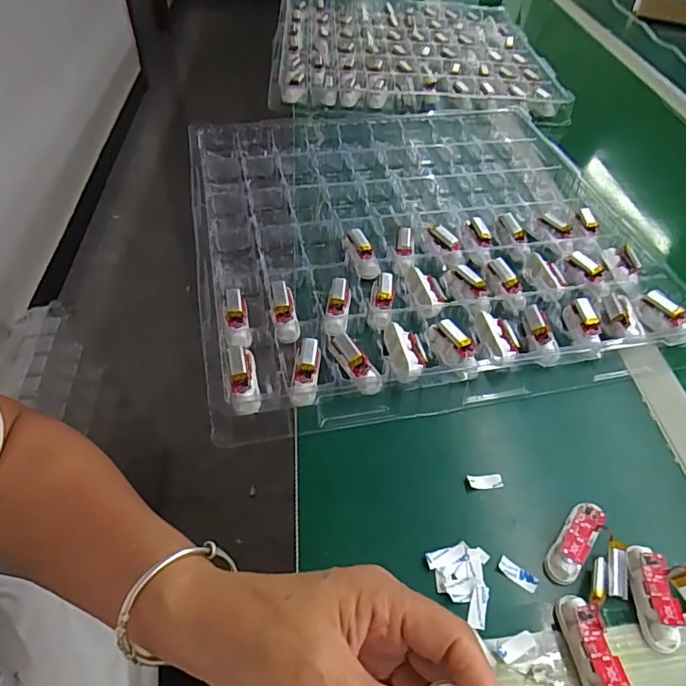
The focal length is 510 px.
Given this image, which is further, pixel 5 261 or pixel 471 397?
pixel 5 261

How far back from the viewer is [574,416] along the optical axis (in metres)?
0.418

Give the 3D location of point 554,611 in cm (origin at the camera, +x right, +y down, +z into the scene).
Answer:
(13.5, 17.1, 31.2)

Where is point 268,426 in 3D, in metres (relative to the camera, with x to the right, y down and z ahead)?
(-0.057, 0.064, 0.391)

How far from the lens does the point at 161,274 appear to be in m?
1.688

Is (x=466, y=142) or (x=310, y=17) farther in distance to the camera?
(x=310, y=17)

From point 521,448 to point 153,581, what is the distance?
28.0 cm

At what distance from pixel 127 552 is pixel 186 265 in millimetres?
1557

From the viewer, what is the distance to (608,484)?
378 mm

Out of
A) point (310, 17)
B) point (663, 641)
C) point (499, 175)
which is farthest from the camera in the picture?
point (310, 17)

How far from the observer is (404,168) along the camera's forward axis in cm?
69.3

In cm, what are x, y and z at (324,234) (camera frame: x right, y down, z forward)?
(-2.0, -11.6, 55.6)

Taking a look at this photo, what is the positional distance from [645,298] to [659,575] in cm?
27.6

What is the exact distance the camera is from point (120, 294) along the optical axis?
1.655 metres

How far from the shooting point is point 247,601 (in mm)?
213

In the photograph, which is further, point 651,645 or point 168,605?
point 651,645

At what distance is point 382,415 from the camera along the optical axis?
0.404 metres

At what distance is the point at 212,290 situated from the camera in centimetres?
46.5

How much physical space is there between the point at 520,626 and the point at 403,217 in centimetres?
40.7

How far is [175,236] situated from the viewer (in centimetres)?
185.8

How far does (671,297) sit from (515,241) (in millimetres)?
157

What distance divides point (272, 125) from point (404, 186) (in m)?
0.194

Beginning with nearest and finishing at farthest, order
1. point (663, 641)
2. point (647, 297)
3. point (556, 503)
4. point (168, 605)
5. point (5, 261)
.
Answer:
1. point (168, 605)
2. point (663, 641)
3. point (556, 503)
4. point (647, 297)
5. point (5, 261)
